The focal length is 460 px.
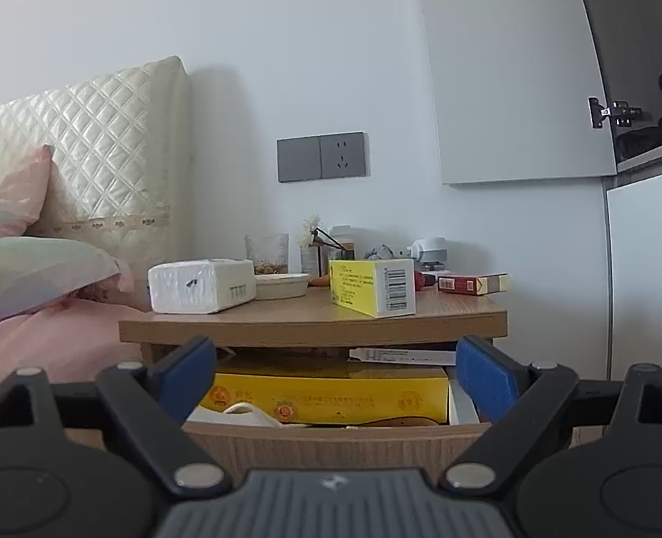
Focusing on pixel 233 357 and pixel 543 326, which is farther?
pixel 543 326

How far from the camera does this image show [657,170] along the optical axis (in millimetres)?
607

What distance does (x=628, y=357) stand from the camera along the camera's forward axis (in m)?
0.703

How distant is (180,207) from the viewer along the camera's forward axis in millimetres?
865

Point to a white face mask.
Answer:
(235,415)

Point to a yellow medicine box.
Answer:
(373, 287)

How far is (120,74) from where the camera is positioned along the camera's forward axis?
838 millimetres

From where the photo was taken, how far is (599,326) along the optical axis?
2.617ft

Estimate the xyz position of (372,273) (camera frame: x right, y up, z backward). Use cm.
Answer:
(3.8, -0.4, -42.1)

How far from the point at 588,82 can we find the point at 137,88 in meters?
0.894

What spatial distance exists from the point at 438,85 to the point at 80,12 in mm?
939

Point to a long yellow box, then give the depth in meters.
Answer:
(329, 392), 0.449 meters

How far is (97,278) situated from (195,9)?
661 millimetres

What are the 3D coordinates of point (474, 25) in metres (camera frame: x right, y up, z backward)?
(0.282, 0.470, -0.786)

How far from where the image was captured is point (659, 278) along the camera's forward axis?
1.918 feet

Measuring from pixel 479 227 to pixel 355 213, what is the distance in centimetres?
23.7

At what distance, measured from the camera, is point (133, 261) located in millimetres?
801

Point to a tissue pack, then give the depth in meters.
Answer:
[201, 285], 0.502 meters

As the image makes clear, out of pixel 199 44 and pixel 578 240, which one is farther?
pixel 199 44

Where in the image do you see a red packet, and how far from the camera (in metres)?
(471, 283), 0.530 metres

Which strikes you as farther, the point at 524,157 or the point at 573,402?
the point at 524,157

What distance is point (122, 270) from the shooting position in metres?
0.692
